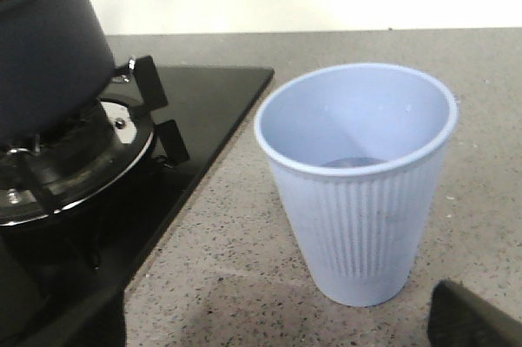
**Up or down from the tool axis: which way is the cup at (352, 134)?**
up

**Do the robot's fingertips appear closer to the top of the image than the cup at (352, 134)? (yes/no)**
no

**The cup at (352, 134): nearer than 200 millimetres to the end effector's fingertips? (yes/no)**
yes

